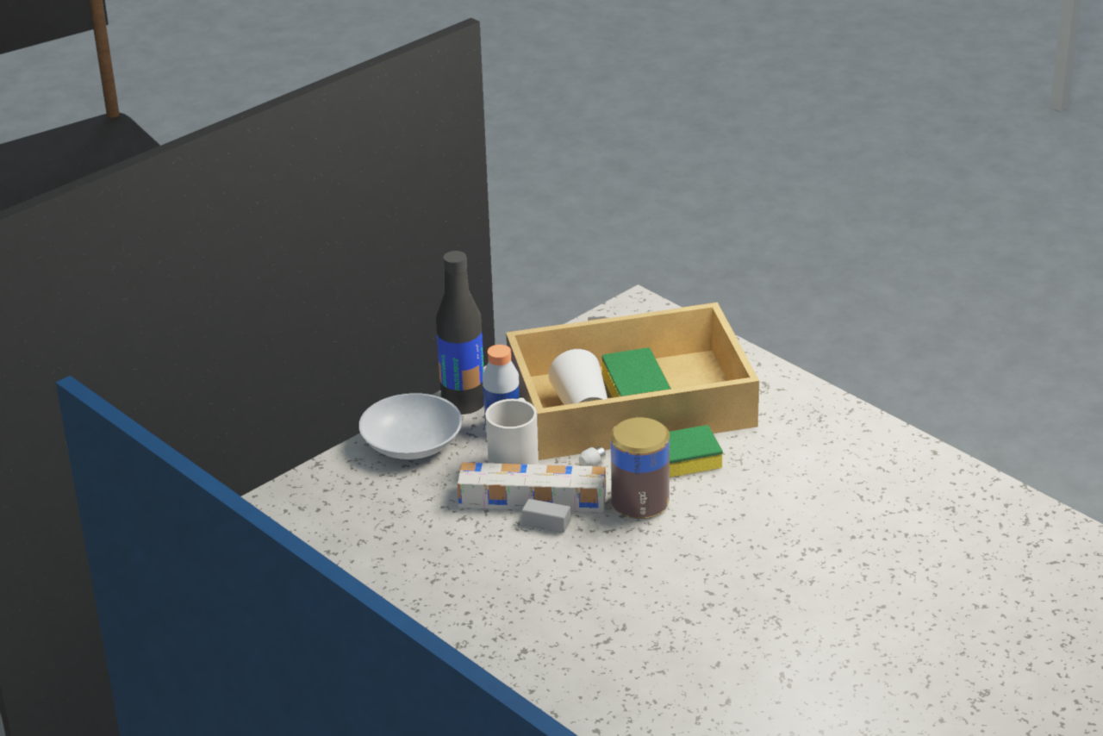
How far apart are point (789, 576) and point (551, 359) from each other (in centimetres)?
53.5

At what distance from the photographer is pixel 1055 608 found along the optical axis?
2611mm

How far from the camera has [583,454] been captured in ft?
9.368

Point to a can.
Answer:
(639, 468)

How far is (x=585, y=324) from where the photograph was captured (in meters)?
3.018

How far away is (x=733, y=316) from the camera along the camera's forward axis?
4876mm

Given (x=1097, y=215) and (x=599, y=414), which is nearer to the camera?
(x=599, y=414)

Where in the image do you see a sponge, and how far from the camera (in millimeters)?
(694, 451), 2845 millimeters

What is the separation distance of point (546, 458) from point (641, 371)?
0.645 ft

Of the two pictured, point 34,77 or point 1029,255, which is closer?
point 1029,255

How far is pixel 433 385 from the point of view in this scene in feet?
11.623

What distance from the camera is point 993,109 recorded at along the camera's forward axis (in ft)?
18.609

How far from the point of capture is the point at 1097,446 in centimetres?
443.6

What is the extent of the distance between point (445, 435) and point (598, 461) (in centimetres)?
21.4

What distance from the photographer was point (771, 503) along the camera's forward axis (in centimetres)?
279.5

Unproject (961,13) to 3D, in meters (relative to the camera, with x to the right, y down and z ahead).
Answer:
(1.148, -0.994, 6.158)

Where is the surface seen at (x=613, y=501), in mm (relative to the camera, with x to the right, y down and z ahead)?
(79, 169, 2783)

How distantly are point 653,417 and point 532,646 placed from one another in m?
0.436

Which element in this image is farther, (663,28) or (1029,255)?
(663,28)
